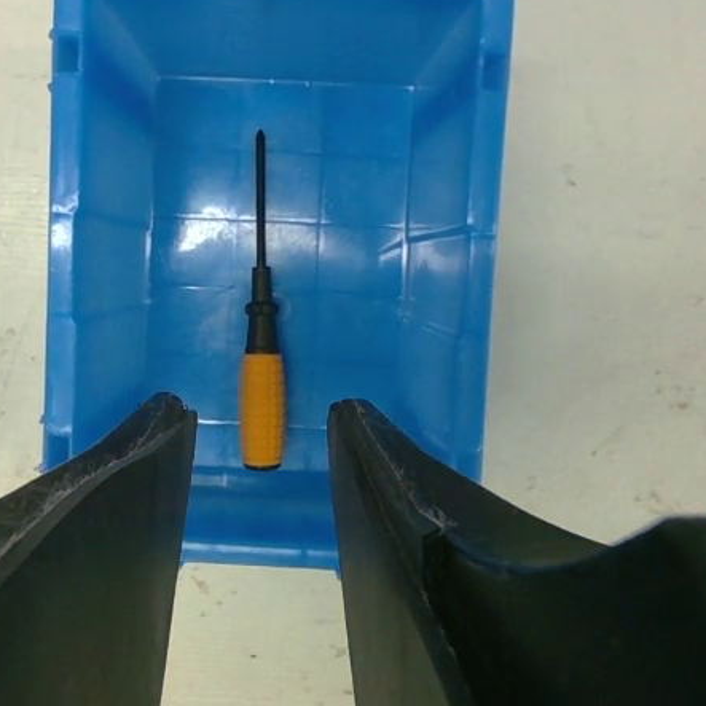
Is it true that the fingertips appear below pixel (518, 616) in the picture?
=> No.
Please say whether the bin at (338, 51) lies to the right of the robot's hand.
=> Yes.
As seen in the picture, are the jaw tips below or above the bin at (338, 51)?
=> Below.
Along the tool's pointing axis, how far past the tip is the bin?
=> Roughly 19.1 cm.
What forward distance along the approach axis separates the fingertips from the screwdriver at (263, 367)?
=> Approximately 11.2 cm.
